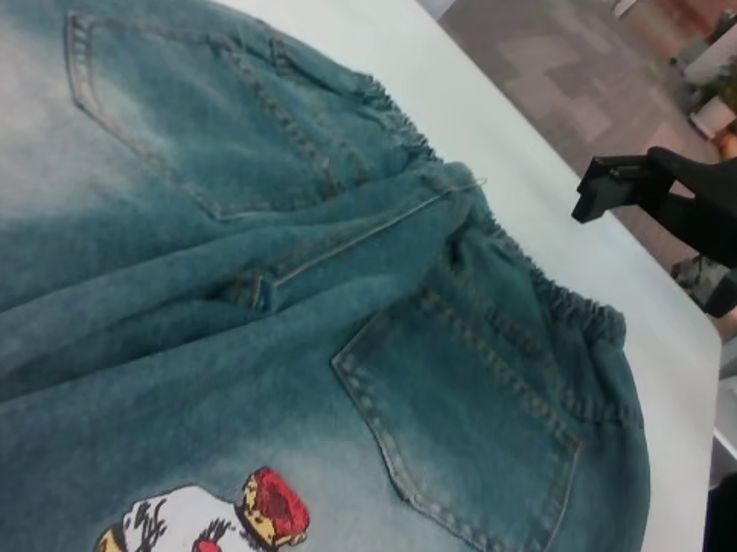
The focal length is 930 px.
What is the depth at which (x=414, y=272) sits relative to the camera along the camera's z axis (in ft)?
1.36

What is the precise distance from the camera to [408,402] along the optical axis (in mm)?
380

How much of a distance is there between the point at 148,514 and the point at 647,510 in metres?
0.28

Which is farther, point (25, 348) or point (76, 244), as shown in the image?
point (76, 244)

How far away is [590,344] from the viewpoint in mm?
519

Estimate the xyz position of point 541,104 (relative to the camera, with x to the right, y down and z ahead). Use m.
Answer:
(0.710, -0.709, 3.803)

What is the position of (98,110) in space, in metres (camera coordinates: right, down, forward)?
(-0.106, -0.065, 0.364)

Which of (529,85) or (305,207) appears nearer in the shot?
(305,207)

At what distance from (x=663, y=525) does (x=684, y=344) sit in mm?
265

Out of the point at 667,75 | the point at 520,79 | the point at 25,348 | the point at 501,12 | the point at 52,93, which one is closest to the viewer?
the point at 25,348

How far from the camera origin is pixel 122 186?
339mm

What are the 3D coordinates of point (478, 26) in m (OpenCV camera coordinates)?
(0.475, -1.078, 3.982)

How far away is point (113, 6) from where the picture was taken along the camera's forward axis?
42.4 centimetres

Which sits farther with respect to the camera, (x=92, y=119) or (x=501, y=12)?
(x=501, y=12)

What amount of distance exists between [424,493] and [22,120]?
0.20m

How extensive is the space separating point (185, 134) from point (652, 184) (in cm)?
30.3

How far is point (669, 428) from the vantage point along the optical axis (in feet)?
1.91

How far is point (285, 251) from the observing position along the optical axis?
0.35m

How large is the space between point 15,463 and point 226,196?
0.597 ft

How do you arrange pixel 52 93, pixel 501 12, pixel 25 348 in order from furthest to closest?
pixel 501 12, pixel 52 93, pixel 25 348

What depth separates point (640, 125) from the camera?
4956mm

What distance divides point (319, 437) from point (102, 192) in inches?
4.55

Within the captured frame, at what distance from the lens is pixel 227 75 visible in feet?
1.52
